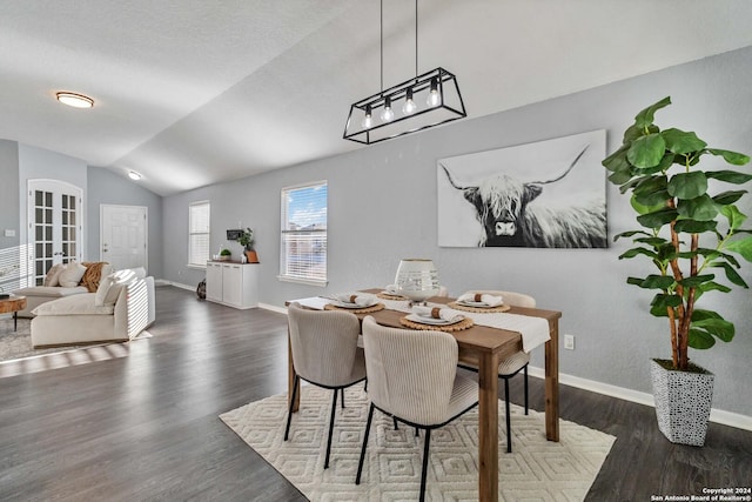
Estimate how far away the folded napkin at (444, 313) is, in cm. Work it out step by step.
Endpoints: (411, 313), (464, 317)
Real span ≈ 28.9 cm
Span in the image = √((464 - 411)² + (317 - 313)²) = 53 px
Focal length ≈ 360 px
Distance = focal length · real span / span in the image = 360 · 28.9 / 53 = 196.3 cm
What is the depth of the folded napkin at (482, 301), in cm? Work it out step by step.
Endpoints: (457, 298), (503, 301)
Real span ≈ 30.8 cm
Span in the image = √((503 - 457)² + (301 - 298)²) = 46 px
Distance = focal length · real span / span in the image = 360 · 30.8 / 46 = 241.0 cm
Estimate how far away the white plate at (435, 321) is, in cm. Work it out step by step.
Endpoints: (405, 318), (464, 319)
Real span ≈ 30.5 cm
Span in the image = √((464 - 405)² + (319 - 318)²) = 59 px
Distance = focal length · real span / span in the image = 360 · 30.5 / 59 = 186.1 cm
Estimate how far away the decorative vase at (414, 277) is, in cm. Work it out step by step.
Endpoints: (394, 280), (439, 280)
Real span ≈ 26.3 cm
Span in the image = 439 - 394 = 45 px
Distance = focal length · real span / span in the image = 360 · 26.3 / 45 = 210.4 cm
